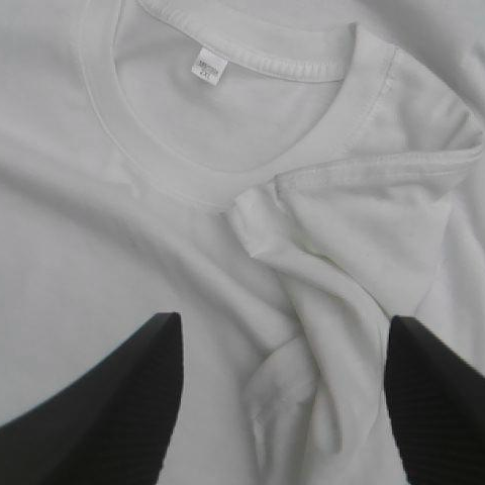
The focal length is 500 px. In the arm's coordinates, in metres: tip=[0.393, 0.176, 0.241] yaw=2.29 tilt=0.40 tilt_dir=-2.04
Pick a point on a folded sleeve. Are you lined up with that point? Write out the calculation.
Folded sleeve: pixel (361, 212)
Going straight down, the gripper lands at: (319, 285)
Offset right in the picture ≈ 0.020 m
Offset up in the picture ≈ 0.038 m
Picture right, in the arm's axes = (cos(yaw), sin(yaw)) = (cos(2.29), sin(2.29)) = (-0.659, 0.752)
Picture up, in the arm's axes = (-sin(yaw), cos(yaw)) = (-0.752, -0.659)
Move = offset right × picture right + offset up × picture up = 0.020 × (-0.659, 0.752) + 0.038 × (-0.752, -0.659) = (-0.042, -0.010) m
Goal = tip + move = (0.393, 0.176) + (-0.042, -0.010) = (0.351, 0.166) m
Distance to move = √((-0.042)² + (-0.010)²) = 0.043 m
Lined up (within 0.02 m)? 0.043 ≥ 0.02, so no
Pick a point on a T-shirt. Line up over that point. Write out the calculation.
T-shirt: pixel (158, 232)
Going straight down, the gripper lands at: (319, 285)
Offset right in the picture ≈ -0.094 m
Offset up in the picture ≈ 0.024 m
Picture right, in the arm's axes = (cos(yaw), sin(yaw)) = (cos(2.29), sin(2.29)) = (-0.659, 0.752)
Picture up, in the arm's axes = (-sin(yaw), cos(yaw)) = (-0.752, -0.659)
Move = offset right × picture right + offset up × picture up = -0.094 × (-0.659, 0.752) + 0.024 × (-0.752, -0.659) = (0.044, -0.087) m
Goal = tip + move = (0.393, 0.176) + (0.044, -0.087) = (0.437, 0.089) m
Distance to move = √(0.044² + (-0.087)²) = 0.097 m
Lined up to begin with (within 0.02 m)? 0.097 ≥ 0.02, so no
